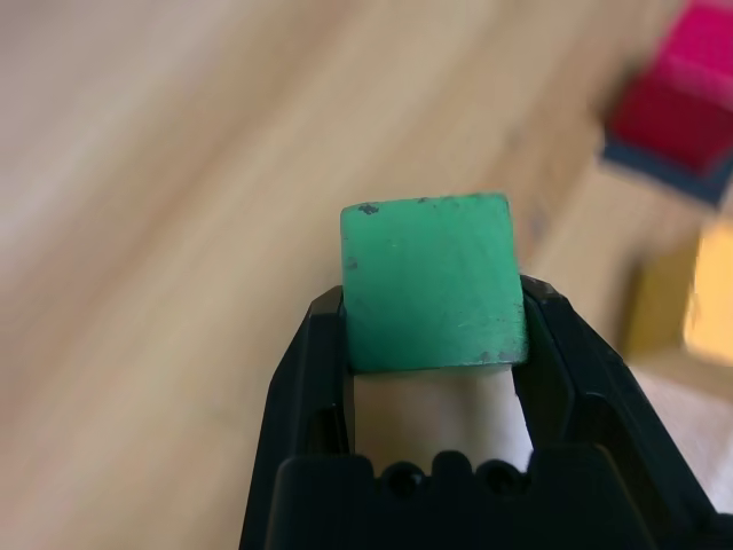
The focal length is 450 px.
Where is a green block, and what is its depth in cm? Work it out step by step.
Pixel: (433, 285)
Opposite edges: (344, 290), (518, 277)
Span in pixels = sqrt((518 - 344)**2 + (290 - 277)**2) = 174 px
Physical span ~ 3.9 cm
Depth = focal length * physical span / span in pixels = 450 * 3.9 / 174 = 10.1 cm
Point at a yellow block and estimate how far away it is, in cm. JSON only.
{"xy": [680, 315], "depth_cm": 13.4}
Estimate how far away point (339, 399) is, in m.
0.083
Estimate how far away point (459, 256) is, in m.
0.104
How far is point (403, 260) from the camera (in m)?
0.105
